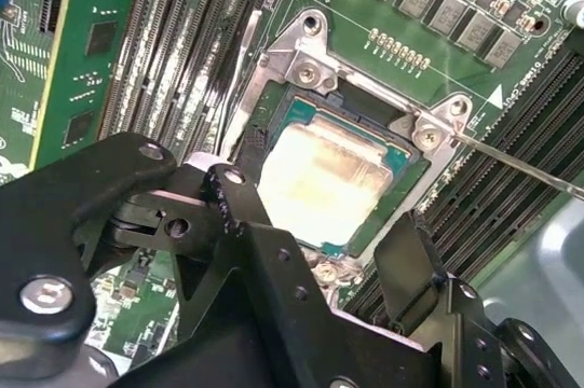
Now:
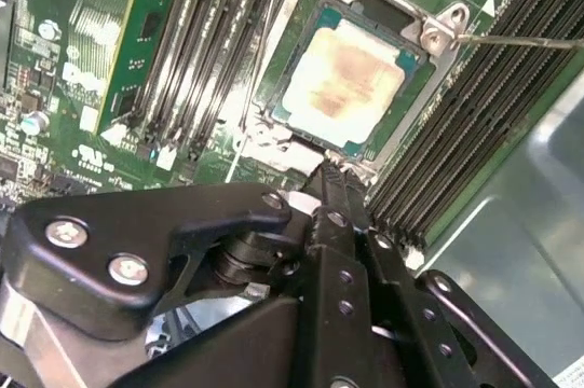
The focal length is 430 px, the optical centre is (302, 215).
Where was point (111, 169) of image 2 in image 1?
hidden
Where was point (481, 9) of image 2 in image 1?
[487, 100]
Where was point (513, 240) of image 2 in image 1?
hidden
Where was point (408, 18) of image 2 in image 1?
[397, 112]
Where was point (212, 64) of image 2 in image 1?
hidden
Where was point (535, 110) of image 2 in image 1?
[549, 208]
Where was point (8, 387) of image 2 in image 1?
out of view
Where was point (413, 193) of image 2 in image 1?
hidden
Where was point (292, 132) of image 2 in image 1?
hidden
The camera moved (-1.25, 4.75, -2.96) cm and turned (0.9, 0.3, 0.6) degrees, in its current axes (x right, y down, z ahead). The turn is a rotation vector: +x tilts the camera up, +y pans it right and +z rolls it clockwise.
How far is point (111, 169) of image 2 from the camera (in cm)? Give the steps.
In image 1: hidden, so can't triangulate
Estimated depth ≈ 21.5 cm
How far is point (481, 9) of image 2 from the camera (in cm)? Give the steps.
In image 1: (487, 100)
Lens distortion: small
With the camera's turn undone = (487, 100) rotated by (-0.9, -0.3, -0.6) degrees = (482, 106)
Disparity in y = 106 - 9 = 97 px
Pixels from centre = 106 - 215 = -109 px
Depth = (focal length · move down - pixels from centre · move ahead) / disparity = (430 · 4.75 - (-109) · (-2.96)) / 97 = (2042.5 - 322.64) / 97 = 1719.86 / 97 = 17.7 cm
